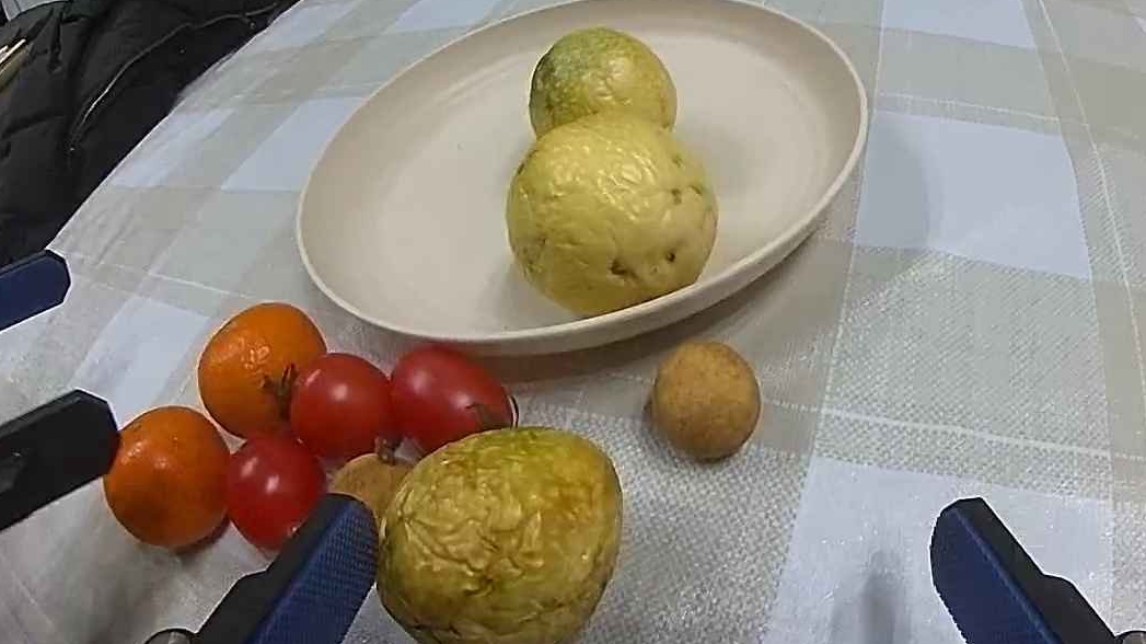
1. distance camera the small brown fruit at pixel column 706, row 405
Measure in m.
The camera is 0.149 m from the small brown fruit at pixel column 706, row 405.
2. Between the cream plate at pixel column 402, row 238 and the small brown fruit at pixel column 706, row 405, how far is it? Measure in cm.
They're about 13.8 cm apart.
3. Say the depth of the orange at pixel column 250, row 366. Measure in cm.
Approximately 16.3 cm.
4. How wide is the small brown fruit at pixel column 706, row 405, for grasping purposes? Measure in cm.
Roughly 2.5 cm.
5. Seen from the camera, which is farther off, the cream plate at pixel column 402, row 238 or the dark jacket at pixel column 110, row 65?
The farther one is the dark jacket.
